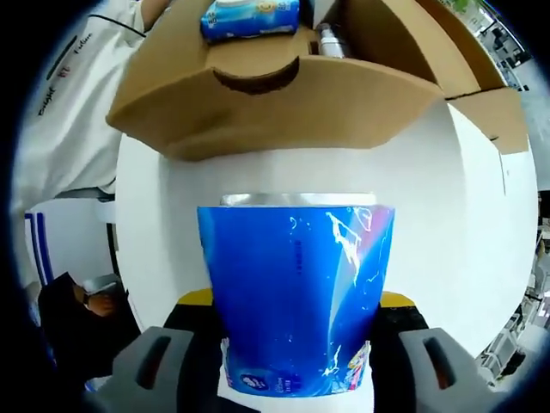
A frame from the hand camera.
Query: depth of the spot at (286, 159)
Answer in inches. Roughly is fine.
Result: 5
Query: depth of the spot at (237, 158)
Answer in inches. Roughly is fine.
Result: 5
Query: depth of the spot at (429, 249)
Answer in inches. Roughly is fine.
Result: 5
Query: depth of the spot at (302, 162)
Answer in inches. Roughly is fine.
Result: 5
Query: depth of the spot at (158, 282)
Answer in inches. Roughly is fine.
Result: 5
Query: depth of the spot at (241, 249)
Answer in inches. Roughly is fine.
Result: 3
